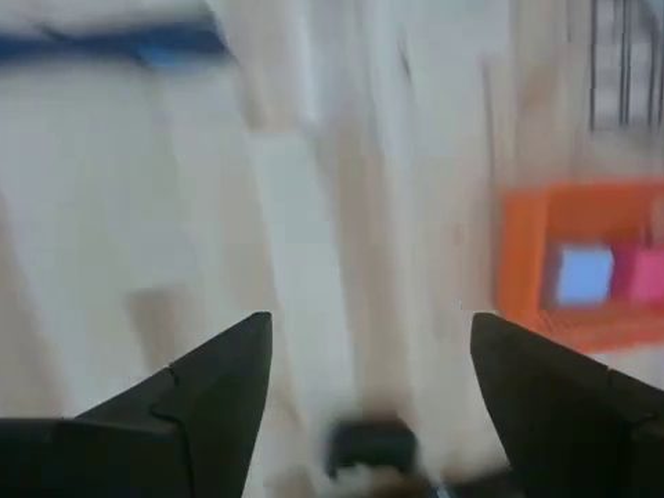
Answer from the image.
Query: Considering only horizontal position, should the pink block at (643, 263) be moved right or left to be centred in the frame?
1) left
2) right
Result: 1) left
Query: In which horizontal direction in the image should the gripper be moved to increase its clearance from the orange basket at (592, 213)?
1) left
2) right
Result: 1) left
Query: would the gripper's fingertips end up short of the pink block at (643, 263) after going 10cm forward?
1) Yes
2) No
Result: 1) Yes
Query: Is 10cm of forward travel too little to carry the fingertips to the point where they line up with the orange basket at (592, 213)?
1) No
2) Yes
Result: 2) Yes
